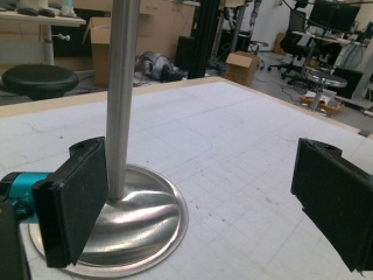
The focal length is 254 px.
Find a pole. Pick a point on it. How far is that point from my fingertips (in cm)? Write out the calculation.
Where the fingertips would meet: at (197, 156), depth ≈ 11.4 cm
Pole: at (121, 99), depth ≈ 19.2 cm
Forward = object depth - fingertip depth = 19.2 - 11.4 = 7.8 cm
Right of the fingertips ≈ -5.1 cm
Down from the fingertips ≈ -3.8 cm
Total distance = √(forward² + right² + down²) = √(7.8² + (-5.1)² + (-3.8)²) = 10.1 cm
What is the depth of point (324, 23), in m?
3.083
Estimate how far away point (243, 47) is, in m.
3.670
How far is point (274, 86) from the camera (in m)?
3.360
